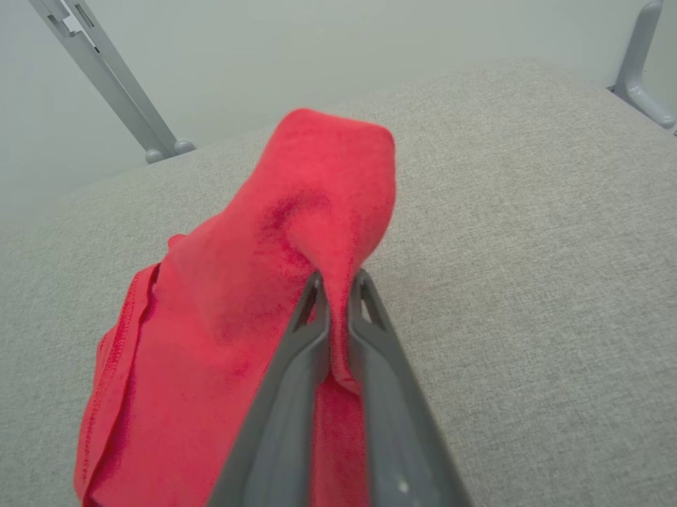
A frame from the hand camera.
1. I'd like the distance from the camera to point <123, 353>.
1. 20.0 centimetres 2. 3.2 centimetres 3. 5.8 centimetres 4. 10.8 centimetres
1.
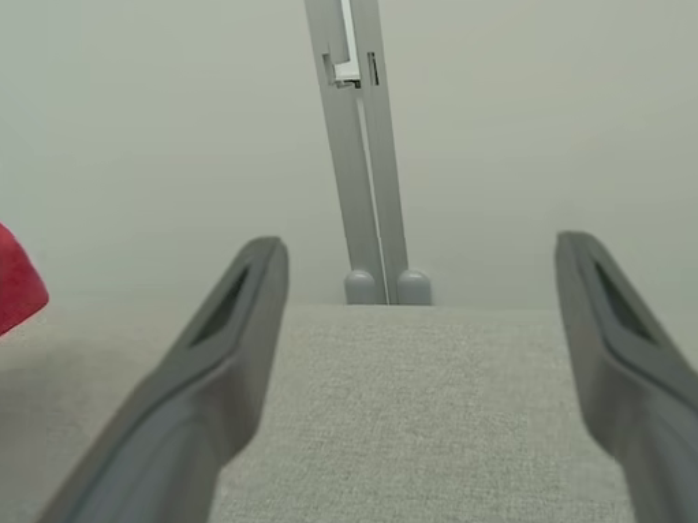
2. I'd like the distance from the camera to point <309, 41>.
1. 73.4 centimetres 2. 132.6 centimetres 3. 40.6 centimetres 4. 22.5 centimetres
1.
